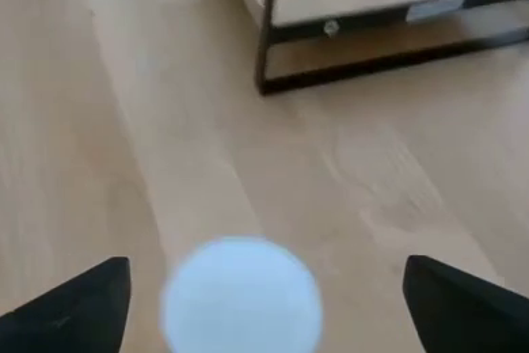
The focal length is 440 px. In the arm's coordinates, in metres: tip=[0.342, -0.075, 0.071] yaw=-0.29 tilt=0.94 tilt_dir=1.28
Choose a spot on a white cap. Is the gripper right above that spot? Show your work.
White cap: pixel (240, 315)
Where the gripper would land: (261, 296)
Error right in the picture ≈ -0.006 m
Error up in the picture ≈ -0.005 m
Picture right, in the arm's axes = (cos(yaw), sin(yaw)) = (cos(-0.29), sin(-0.29)) = (0.958, -0.286)
Picture up, in the arm's axes = (-sin(yaw), cos(yaw)) = (0.286, 0.958)
Move = error right × picture right + error up × picture up = -0.006 × (0.958, -0.286) + (-0.005) × (0.286, 0.958) = (-0.007, -0.003) m
New position = tip + move = (0.342, -0.075) + (-0.007, -0.003) = (0.335, -0.078) m
Length of the move = √((-0.007)² + (-0.003)²) = 0.008 m
Lined up (within 0.02 m)? 0.008 < 0.02, so yes
